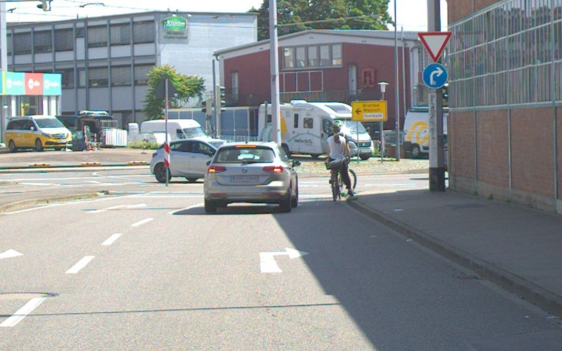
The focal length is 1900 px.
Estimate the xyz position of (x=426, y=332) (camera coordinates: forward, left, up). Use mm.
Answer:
(15144, -1156, -1243)

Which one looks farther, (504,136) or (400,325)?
(504,136)

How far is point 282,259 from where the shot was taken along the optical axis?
24.3 metres

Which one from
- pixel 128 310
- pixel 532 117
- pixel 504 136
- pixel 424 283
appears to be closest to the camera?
pixel 128 310

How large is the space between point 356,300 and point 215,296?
56.5 inches

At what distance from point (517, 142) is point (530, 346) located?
23380 mm

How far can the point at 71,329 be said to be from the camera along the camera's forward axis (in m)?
15.3

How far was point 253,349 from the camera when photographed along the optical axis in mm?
13795

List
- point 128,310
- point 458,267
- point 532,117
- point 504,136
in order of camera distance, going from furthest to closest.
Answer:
point 504,136 > point 532,117 > point 458,267 > point 128,310

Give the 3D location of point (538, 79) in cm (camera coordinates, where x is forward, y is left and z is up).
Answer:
(3413, -462, 171)

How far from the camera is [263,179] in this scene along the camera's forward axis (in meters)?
38.7

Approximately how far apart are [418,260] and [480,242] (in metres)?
1.99

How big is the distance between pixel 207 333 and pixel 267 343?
792 millimetres

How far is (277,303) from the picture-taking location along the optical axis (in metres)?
17.9

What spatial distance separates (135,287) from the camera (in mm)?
19794

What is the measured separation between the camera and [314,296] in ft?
60.9

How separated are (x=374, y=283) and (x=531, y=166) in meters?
16.0

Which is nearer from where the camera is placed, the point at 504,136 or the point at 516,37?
the point at 516,37

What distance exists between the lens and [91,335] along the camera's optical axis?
14.9m

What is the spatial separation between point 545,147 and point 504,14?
222 inches

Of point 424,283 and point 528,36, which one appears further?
point 528,36

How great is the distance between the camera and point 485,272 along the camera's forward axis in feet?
69.9

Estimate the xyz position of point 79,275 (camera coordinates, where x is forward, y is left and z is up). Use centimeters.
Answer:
(2153, 228, -113)
